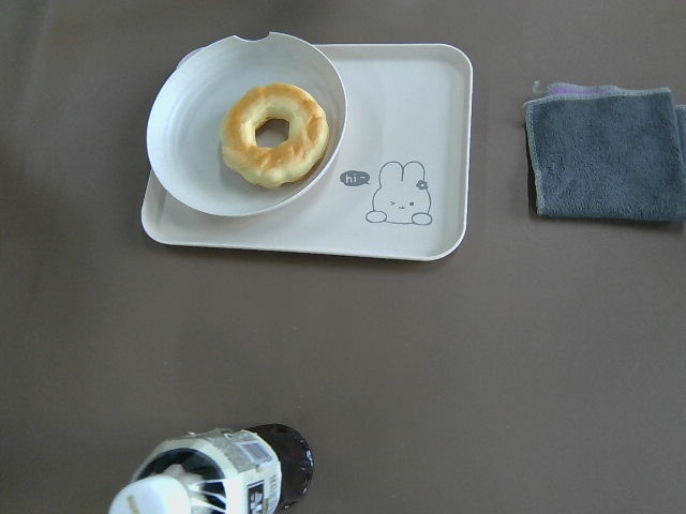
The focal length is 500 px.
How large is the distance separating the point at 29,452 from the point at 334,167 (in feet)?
1.244

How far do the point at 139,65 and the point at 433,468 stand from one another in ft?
1.665

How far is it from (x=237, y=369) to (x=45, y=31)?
47.7 centimetres

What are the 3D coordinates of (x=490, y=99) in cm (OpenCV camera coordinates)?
(13.8, -14.9, 47.0)

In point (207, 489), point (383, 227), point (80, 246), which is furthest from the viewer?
point (80, 246)

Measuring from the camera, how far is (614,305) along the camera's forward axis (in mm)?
400

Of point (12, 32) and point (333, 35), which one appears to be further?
point (12, 32)

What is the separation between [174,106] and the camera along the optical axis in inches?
19.87

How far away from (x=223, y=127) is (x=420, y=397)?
304 millimetres

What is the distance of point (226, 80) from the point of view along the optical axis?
51.7 cm

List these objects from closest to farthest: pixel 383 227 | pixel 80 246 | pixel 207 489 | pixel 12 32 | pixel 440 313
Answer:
pixel 207 489, pixel 440 313, pixel 383 227, pixel 80 246, pixel 12 32

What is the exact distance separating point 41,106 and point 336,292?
16.01 inches

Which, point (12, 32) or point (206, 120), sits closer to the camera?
point (206, 120)

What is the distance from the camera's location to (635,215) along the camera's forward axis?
1.336 feet

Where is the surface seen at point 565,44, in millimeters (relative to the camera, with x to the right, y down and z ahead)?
(212, -202, 474)

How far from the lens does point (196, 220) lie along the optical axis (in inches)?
18.93

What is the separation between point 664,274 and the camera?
1.315ft

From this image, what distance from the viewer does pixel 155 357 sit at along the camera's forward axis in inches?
17.70

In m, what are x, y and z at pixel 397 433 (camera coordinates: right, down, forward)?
(0.042, 0.143, 0.399)

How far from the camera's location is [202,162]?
1.626 feet

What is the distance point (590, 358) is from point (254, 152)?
33.5 cm

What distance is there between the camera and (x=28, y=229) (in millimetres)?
511

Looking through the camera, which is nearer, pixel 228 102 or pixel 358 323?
pixel 358 323
